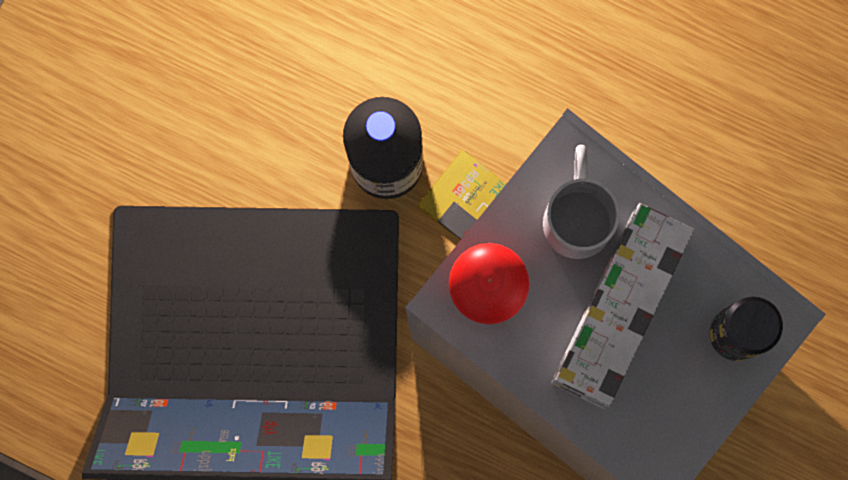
### By what amount is the spot at x=186, y=250 deeper than the mug at x=581, y=214? Tell me briefly.
1.8 ft, approximately.

### Say the depth of the laptop at x=250, y=345. Tell me briefly.
Depth: 9.4 ft.

### If you measured straight from the mug at x=581, y=214 to the spot at x=186, y=250 with a ruler, what would you get? Tell me briefly.
2.3 ft

### I want to know how far the bottle at x=384, y=147 is from the camera. Tell me briefly.
I'd say 8.6 ft.

### how far away is the box at x=461, y=194 from the camera in this shot
Tell me briefly.
9.4 ft from the camera.

### Estimate how far from the lens the spot at x=517, y=414 is. Tell me briefly.
Looks like 8.6 ft.

